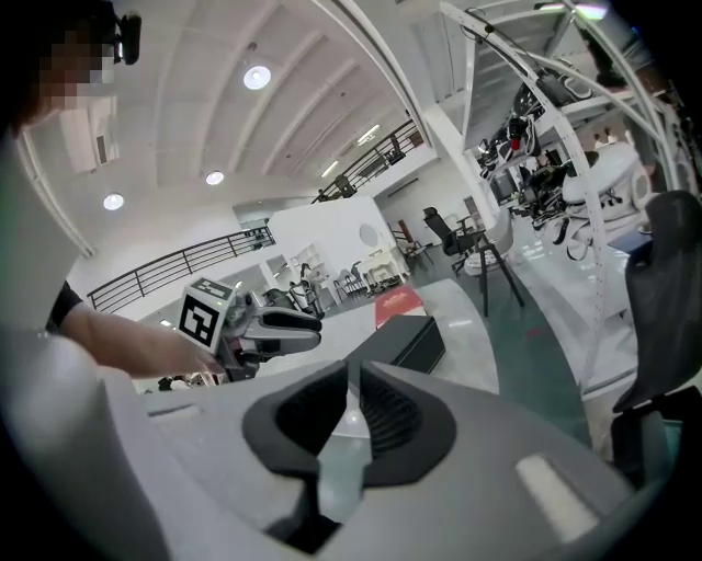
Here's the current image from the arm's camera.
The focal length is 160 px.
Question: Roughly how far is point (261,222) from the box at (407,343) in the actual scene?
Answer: around 769 centimetres

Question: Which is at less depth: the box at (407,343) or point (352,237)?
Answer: the box at (407,343)

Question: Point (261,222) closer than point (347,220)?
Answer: no

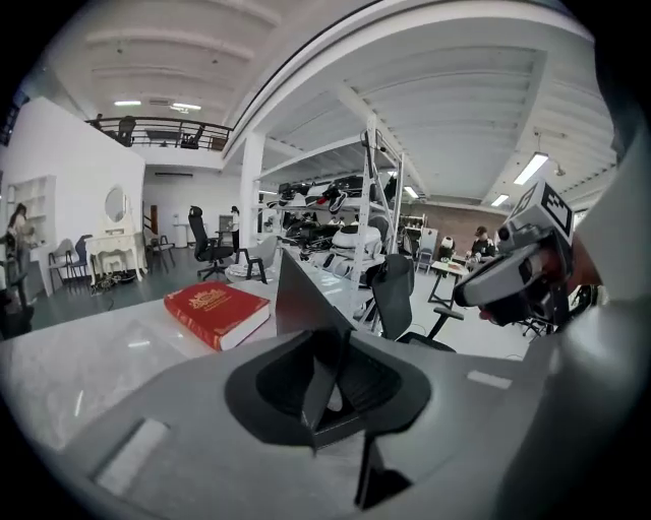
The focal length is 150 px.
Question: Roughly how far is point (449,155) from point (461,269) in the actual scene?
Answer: around 221 centimetres

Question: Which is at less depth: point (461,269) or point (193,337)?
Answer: point (193,337)

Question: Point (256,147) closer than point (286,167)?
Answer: no

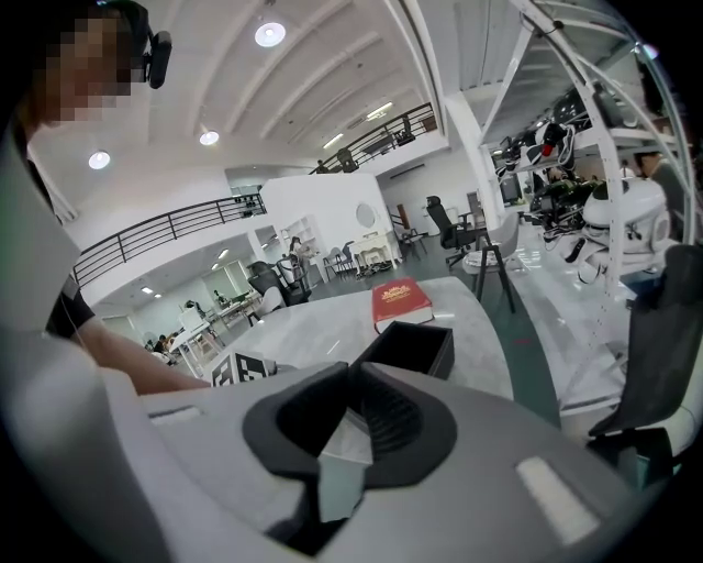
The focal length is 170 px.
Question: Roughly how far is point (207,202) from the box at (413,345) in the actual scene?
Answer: around 645 centimetres

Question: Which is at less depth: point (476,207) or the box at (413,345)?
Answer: the box at (413,345)

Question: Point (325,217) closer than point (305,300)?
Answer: no

